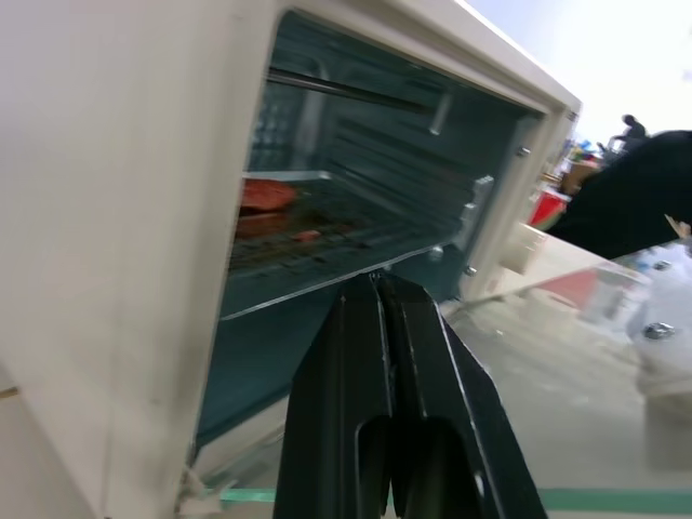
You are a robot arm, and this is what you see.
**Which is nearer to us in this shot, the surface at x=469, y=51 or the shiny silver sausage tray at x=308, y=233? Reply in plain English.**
Measured from the camera, the closer of the surface at x=469, y=51 and the shiny silver sausage tray at x=308, y=233 is the surface at x=469, y=51.

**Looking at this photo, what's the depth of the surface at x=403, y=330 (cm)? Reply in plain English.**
Looking through the camera, the surface at x=403, y=330 is about 7.1 cm away.

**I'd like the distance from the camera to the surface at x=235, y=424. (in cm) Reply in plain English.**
The surface at x=235, y=424 sits 18.3 cm from the camera.

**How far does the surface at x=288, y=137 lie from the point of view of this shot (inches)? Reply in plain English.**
Looking through the camera, the surface at x=288, y=137 is about 18.2 in away.

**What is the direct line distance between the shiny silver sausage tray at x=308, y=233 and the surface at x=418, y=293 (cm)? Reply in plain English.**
Measured in 3D, the distance from the shiny silver sausage tray at x=308, y=233 to the surface at x=418, y=293 is 28.0 cm.

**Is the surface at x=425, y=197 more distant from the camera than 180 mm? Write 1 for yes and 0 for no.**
1

